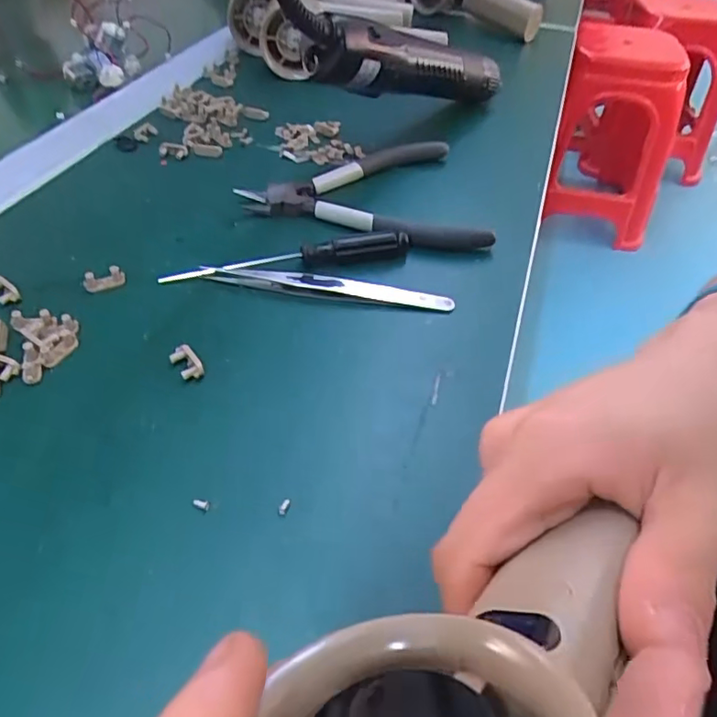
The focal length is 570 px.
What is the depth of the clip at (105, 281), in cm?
28.9
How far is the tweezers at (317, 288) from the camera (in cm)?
29.5
